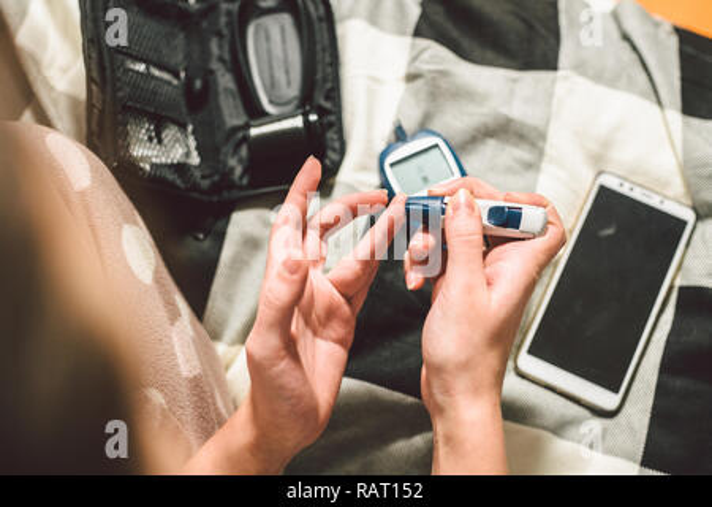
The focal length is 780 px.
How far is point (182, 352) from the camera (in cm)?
44.8
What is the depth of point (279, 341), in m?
0.378
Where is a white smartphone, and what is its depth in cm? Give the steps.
Position in the image: (605, 293)
Endpoints: (564, 392), (649, 192)
Apparent size = sqrt((649 - 564)**2 + (392 - 192)**2) = 217 px
True size ~ 14.2 cm
Distance = focal length * true size / apparent size = 780 * 14.2 / 217 = 51.0 cm
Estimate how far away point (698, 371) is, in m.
0.500
